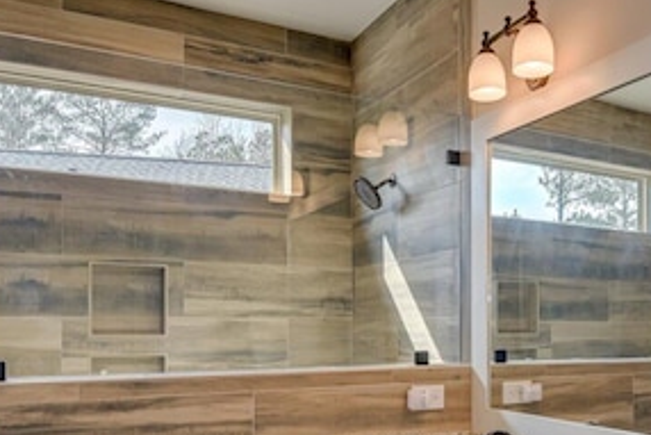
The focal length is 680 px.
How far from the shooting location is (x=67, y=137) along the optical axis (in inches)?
112

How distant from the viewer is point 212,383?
2127 mm

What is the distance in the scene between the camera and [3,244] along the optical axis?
8.36 feet

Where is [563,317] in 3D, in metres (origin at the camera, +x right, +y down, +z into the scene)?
(0.79, 0.33, 2.13)

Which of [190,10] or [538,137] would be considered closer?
[538,137]

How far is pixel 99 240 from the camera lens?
2.98m

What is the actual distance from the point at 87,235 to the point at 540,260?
1795 millimetres

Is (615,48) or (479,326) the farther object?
(479,326)

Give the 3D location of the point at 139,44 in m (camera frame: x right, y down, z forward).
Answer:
(-0.78, -0.73, 3.35)

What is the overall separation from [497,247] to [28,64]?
1.77 meters

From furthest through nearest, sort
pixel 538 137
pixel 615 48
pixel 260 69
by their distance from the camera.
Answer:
pixel 260 69, pixel 538 137, pixel 615 48

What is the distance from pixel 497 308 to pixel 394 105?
121 cm

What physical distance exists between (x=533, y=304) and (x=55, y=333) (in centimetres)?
181

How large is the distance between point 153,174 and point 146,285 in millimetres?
475

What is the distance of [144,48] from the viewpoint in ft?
11.0

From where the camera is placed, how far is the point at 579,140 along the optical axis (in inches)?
81.5

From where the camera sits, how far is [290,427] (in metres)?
2.18

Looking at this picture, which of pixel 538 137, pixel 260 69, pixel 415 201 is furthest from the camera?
pixel 260 69

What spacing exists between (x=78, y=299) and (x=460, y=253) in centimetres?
152

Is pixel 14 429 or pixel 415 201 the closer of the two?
pixel 14 429

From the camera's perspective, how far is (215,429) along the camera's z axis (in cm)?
211

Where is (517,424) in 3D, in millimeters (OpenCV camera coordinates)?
(653, 703, 2177)

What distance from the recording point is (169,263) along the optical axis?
3127mm
